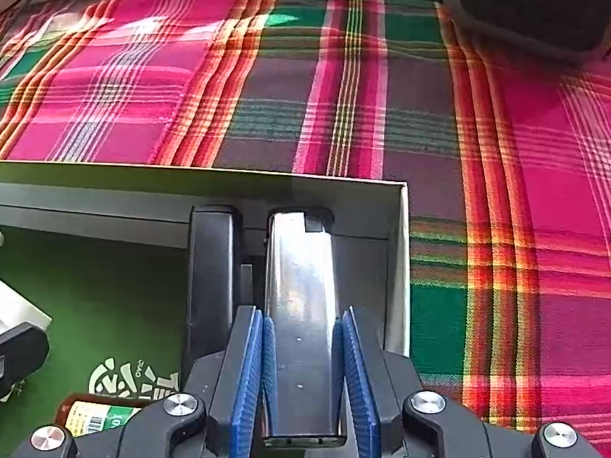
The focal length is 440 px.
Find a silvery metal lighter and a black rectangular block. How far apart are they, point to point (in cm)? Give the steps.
Silvery metal lighter: at (301, 324), depth ≈ 11.3 cm
Black rectangular block: at (213, 281), depth ≈ 13.2 cm
Gap in the image plane ≈ 2.8 cm
Depth gap = 13.2 − 11.3 = 1.9 cm
Total distance = √(gap in the image plane² + depth gap²) = √(2.8² + 1.9²) = 3.4 cm
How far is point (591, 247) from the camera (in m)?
0.16
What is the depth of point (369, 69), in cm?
22.9
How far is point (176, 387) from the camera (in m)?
0.14
